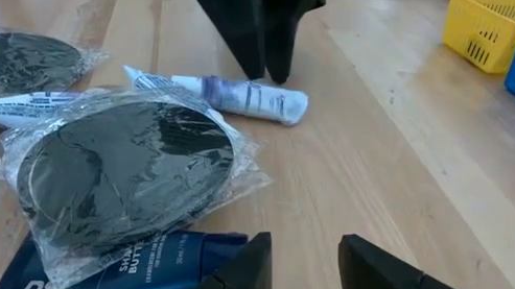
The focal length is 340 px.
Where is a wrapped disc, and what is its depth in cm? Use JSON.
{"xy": [123, 169], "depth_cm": 15.5}
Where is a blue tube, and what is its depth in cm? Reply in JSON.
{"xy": [114, 274], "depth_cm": 13.2}
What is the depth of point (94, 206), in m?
0.142
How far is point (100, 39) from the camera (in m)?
0.300
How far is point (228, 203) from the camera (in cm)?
19.0
